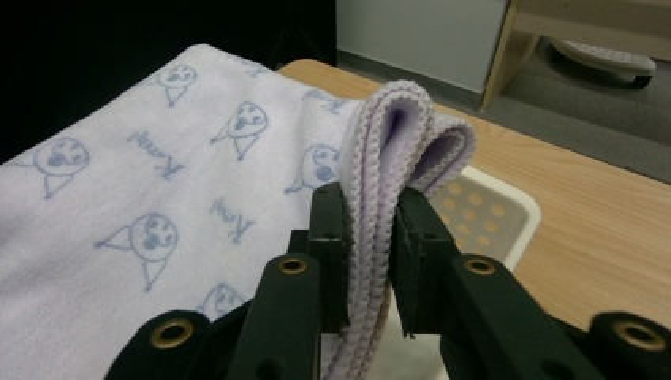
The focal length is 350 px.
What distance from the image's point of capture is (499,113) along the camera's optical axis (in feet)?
4.415

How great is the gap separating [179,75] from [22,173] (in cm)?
7.6

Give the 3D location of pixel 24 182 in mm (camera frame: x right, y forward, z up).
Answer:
(-112, 124, 2)

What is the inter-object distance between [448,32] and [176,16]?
911 mm

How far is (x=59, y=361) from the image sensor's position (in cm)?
9.9

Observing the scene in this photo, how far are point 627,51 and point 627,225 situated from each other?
3.458 ft

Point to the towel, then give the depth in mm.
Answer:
(159, 205), 128 mm

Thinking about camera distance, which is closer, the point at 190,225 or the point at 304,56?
the point at 190,225

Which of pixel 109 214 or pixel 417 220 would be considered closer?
pixel 417 220

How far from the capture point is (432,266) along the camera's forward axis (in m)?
0.073

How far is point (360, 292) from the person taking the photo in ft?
0.283

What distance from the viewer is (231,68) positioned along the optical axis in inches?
6.49

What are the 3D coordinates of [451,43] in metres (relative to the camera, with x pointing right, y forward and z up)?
(0.434, 1.273, 0.543)

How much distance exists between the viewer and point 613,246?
0.270 m

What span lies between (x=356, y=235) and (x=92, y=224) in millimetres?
96

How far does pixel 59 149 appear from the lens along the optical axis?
0.451 ft

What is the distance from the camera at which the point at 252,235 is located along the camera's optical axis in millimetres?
107

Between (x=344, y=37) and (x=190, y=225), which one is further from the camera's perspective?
(x=344, y=37)
